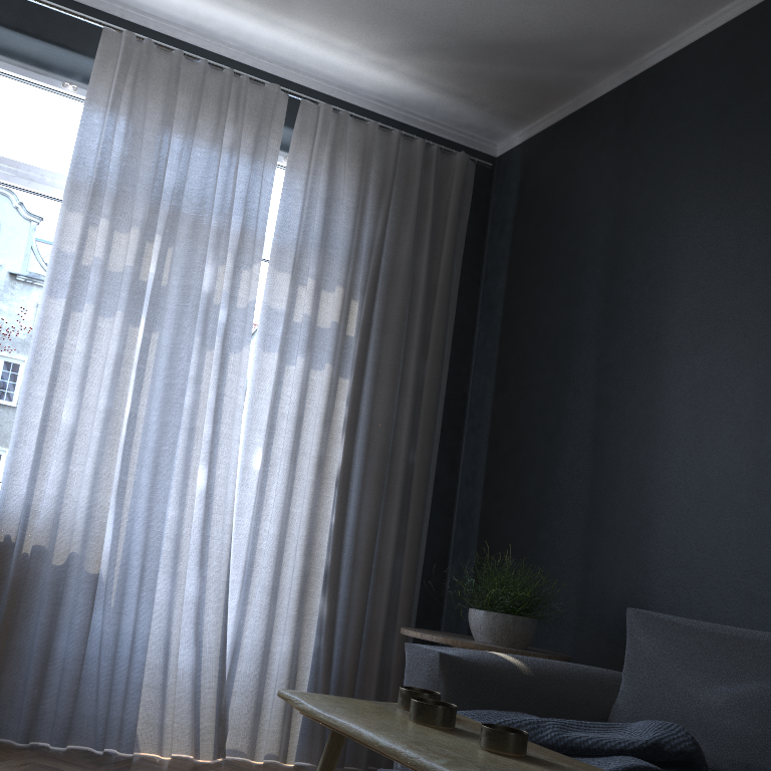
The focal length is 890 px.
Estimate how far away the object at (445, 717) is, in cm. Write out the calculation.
Endpoints: (399, 696), (527, 746)
Actual size ≈ 21.2 cm
Apparent size = √((527 − 399)² + (746 − 696)²) = 137 px
Depth = focal length × actual size ÷ apparent size = 890 × 21.2 ÷ 137 = 137.7 cm
